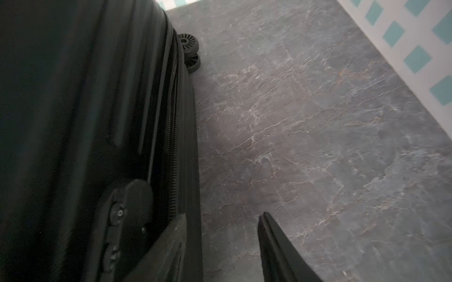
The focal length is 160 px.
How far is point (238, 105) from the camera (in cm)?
26.3
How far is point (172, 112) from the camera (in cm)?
13.6
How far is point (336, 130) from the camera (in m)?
0.219
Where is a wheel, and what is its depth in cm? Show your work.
Position in the image: (189, 41)
Edge pixels: (186, 33), (193, 56)
Span in the image = √((193 − 186)² + (56 − 33)²) = 24 px
Actual span ≈ 5.1 cm
Depth = focal length × actual span ÷ span in the image = 160 × 5.1 ÷ 24 = 34.0 cm
